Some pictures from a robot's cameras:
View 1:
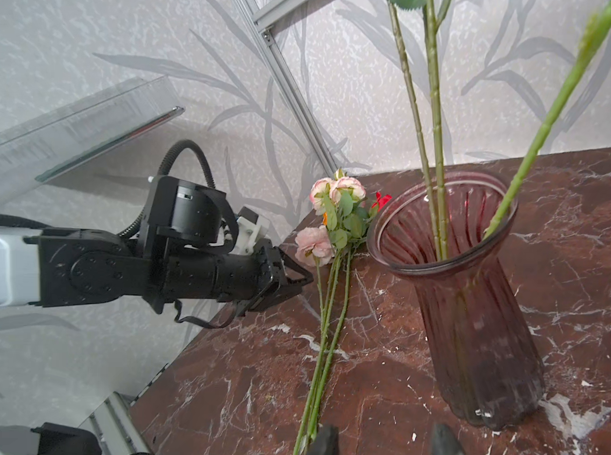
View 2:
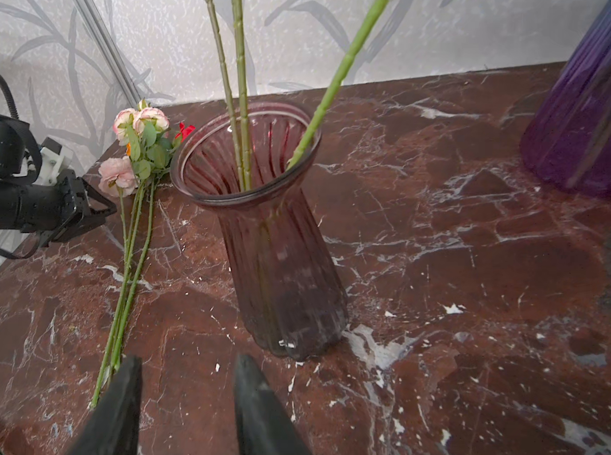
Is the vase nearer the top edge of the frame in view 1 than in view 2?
no
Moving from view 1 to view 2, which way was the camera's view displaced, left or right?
right
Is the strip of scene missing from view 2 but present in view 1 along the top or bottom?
top
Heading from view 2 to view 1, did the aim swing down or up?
up
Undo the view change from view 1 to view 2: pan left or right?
left
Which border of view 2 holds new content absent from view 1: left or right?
right
